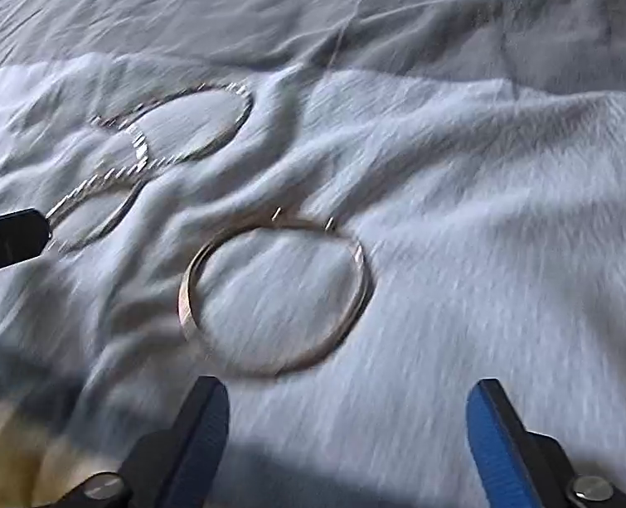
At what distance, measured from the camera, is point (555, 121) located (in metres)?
0.18

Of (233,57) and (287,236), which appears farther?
(233,57)

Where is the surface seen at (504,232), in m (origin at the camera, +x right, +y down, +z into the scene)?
(0.065, -0.007, 0.167)

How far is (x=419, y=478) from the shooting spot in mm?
130

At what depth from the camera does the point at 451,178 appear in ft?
0.61

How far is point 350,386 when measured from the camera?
0.15 m

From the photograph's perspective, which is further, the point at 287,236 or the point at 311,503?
the point at 287,236

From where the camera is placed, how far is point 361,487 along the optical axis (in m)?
0.13

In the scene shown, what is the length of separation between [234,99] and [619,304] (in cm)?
19.8

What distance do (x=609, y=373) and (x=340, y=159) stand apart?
0.433 ft

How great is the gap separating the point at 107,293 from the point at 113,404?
48 millimetres

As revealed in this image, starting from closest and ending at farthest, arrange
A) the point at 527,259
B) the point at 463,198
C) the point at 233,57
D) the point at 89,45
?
the point at 527,259, the point at 463,198, the point at 233,57, the point at 89,45

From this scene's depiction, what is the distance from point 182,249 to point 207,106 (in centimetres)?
8.9

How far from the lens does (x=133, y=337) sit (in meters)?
0.18

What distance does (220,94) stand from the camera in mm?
254

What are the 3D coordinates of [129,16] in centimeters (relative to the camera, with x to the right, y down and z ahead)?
(-13.8, -17.5, 33.4)

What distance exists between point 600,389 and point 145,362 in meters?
0.15

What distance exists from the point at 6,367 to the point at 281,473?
12.8 cm

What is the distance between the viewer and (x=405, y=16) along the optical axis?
0.839 feet

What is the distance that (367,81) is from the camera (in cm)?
23.2

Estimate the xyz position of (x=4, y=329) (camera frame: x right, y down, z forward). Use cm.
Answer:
(-13.6, 3.2, 19.4)

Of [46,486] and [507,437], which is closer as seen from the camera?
[507,437]

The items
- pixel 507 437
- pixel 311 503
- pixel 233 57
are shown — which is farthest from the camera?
pixel 233 57
